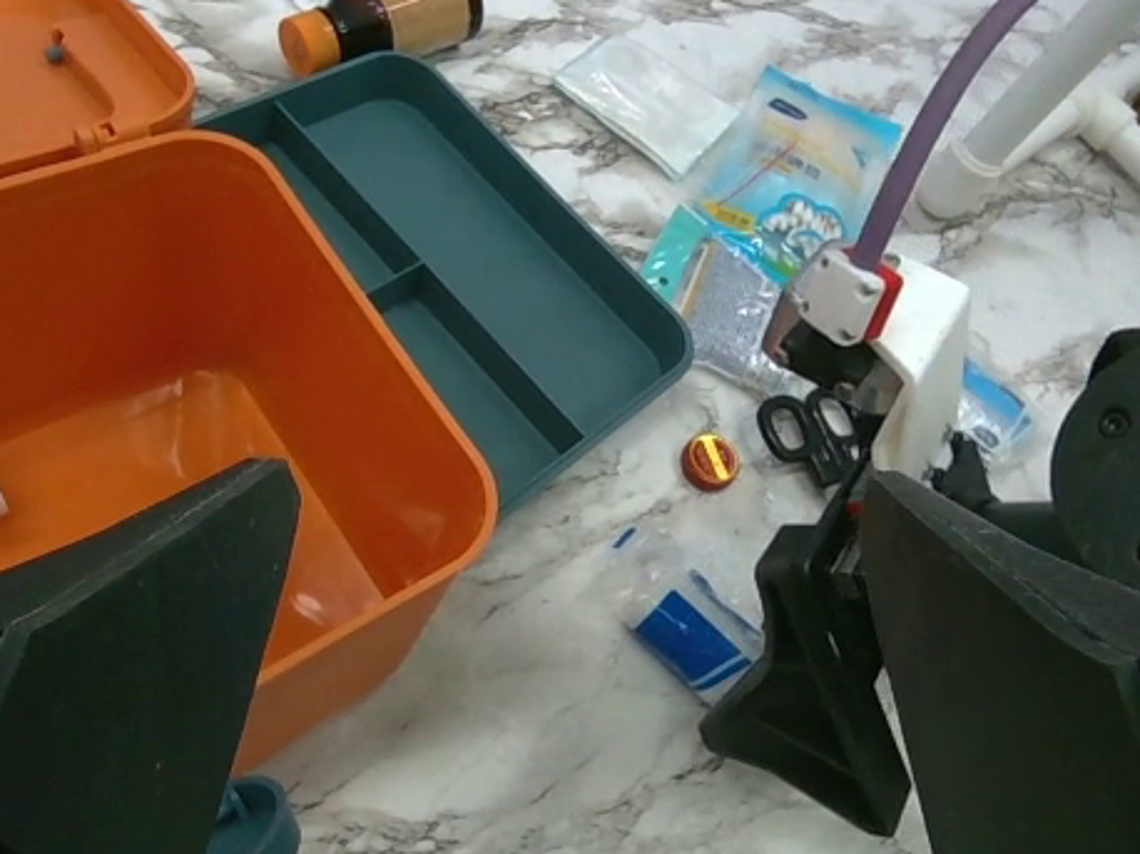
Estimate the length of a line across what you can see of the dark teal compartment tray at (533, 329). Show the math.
True size: about 21.3 cm
Edges: (323, 75), (606, 432)
Size in the image = sqrt((606 - 323)^2 + (432 - 75)^2) = 456 px
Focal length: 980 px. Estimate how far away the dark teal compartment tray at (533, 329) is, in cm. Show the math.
Distance = focal length * true size / size in the image = 980 * 21.3 / 456 = 45.8 cm
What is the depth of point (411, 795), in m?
0.33
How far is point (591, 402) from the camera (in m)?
0.43
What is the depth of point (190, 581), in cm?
11.3
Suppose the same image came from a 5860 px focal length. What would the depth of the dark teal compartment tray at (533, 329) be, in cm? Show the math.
Distance = focal length * true size / size in the image = 5860 * 21.3 / 456 = 273.7 cm
